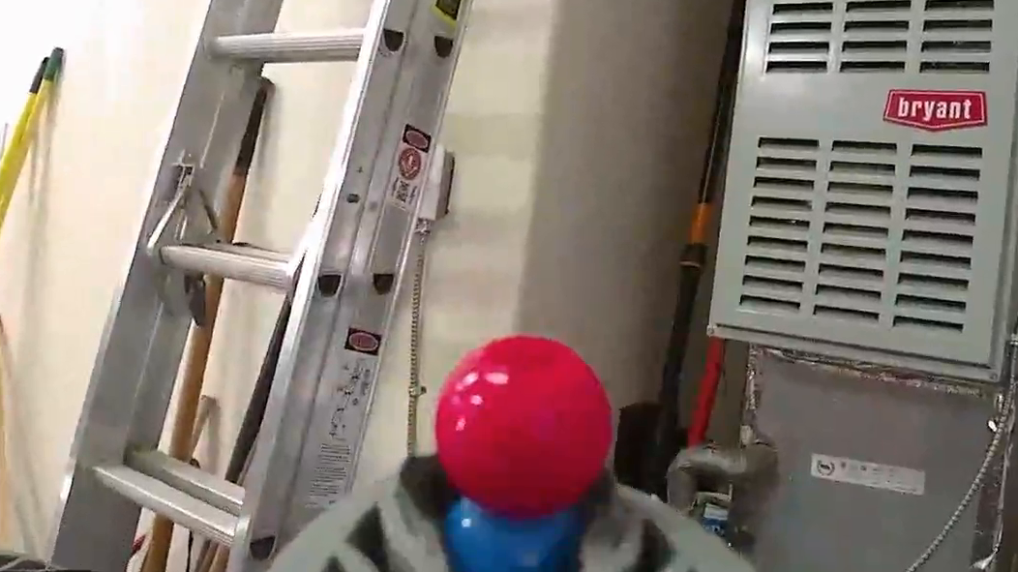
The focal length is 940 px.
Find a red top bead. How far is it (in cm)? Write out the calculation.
Pixel: (519, 409)
Endpoints: (523, 336), (523, 518)
Span in the image = 518 - 336 = 182 px
Actual span ≈ 2.0 cm
Depth = focal length · actual span / span in the image = 940 · 2.0 / 182 = 10.3 cm
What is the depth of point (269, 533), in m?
1.034
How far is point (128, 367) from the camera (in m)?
1.269
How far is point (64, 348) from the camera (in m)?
2.020
